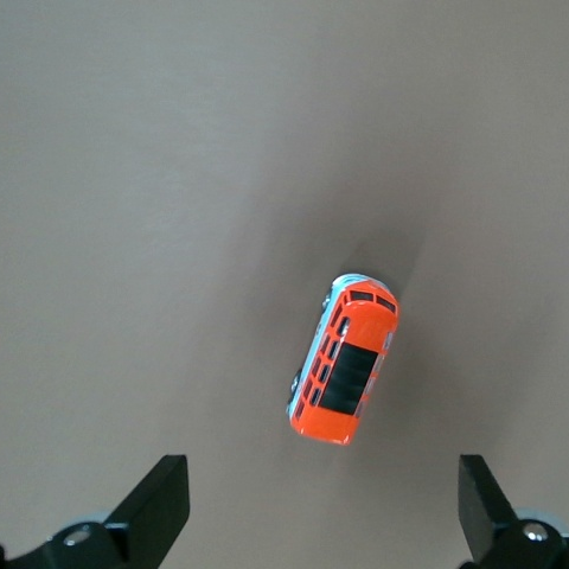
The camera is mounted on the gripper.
Operator: how long the bus seen at (346, 376) in real life
(in mm) Reply in plain English.
Robot: It's 125 millimetres long.
Operator: What gripper opening do I need for the bus seen at (346, 376)? (in mm) Reply in plain English.
Robot: About 55 millimetres across.
